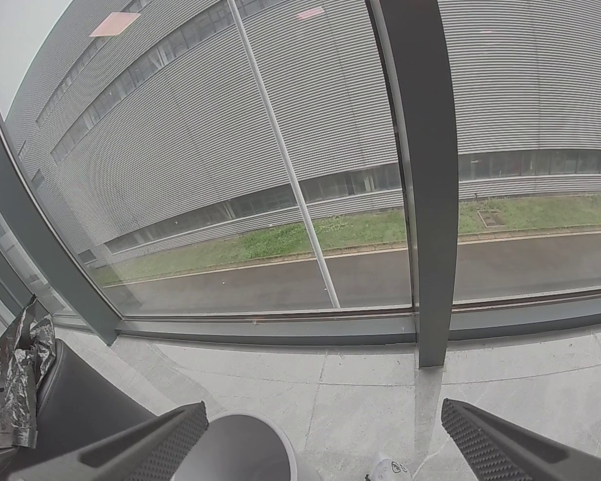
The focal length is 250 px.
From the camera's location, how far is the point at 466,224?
1.656 feet

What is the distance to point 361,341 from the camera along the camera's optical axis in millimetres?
653

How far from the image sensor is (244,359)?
0.753 m

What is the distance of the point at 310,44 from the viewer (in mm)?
401

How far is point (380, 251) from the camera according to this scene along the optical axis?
595 mm

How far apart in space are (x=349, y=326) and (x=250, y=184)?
46.0 cm

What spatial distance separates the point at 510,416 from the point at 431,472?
0.217m

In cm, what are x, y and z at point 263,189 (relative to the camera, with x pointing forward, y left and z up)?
(59.0, 8.5, 11.8)

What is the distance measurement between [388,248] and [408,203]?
144mm

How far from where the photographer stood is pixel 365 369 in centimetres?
59.3

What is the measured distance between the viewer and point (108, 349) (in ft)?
3.490

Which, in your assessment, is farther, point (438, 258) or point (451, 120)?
point (438, 258)

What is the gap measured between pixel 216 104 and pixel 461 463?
0.897 meters

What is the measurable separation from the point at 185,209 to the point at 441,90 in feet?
2.123

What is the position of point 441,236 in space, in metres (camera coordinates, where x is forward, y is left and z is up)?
(0.353, -0.214, 0.011)

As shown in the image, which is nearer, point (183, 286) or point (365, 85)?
point (365, 85)

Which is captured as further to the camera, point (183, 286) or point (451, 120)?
point (183, 286)

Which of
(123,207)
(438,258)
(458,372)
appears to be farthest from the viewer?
(123,207)

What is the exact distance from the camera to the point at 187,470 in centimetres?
30.8

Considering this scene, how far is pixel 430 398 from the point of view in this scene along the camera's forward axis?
0.465 meters

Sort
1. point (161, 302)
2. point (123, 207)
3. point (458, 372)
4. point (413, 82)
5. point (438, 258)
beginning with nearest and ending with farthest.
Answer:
point (413, 82) → point (438, 258) → point (458, 372) → point (123, 207) → point (161, 302)

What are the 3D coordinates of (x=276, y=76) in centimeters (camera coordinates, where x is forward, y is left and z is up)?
(44.8, 4.9, 31.4)

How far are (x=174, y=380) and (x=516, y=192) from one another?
45.03 inches
